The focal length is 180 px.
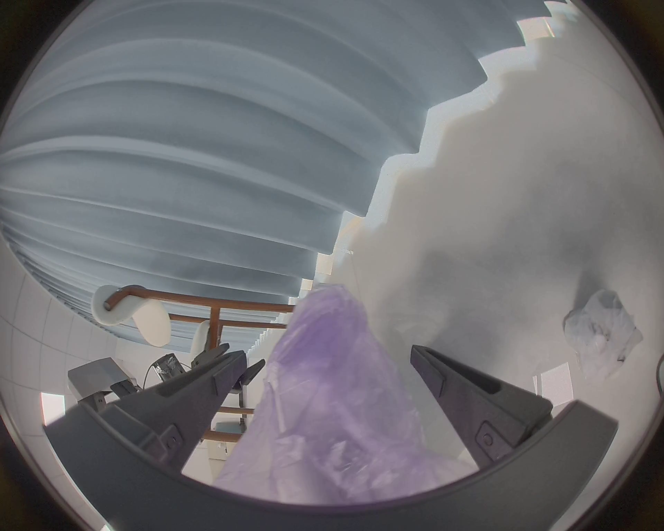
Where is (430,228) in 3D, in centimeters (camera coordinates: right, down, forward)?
(19.2, -7.3, 31.3)

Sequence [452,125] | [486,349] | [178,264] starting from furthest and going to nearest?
[178,264]
[452,125]
[486,349]

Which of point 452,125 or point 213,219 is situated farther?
point 213,219

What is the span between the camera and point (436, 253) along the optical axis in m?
0.294

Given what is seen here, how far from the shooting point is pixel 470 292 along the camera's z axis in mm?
229

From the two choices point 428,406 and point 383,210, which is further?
point 383,210

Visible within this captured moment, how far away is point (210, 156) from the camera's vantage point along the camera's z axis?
0.261 metres

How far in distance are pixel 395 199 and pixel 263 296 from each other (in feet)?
2.357

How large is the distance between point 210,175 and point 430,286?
0.555 metres

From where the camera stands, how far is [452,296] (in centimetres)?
25.4

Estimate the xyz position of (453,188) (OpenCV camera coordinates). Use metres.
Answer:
(0.227, -0.143, 0.272)

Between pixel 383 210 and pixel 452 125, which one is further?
pixel 383 210

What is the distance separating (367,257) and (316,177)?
0.237 m

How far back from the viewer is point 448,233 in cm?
27.6

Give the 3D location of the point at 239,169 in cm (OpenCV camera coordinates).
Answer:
(-17.6, -18.7, 29.7)

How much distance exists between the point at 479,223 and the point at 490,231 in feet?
0.077

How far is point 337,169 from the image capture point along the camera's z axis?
37.5 centimetres

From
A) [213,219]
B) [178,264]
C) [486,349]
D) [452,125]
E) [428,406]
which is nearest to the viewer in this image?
[486,349]

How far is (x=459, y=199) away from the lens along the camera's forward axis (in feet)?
0.858

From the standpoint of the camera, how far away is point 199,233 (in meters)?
0.478

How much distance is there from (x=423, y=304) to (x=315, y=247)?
354 millimetres

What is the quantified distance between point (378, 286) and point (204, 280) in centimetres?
69.2

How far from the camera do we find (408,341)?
31.8cm
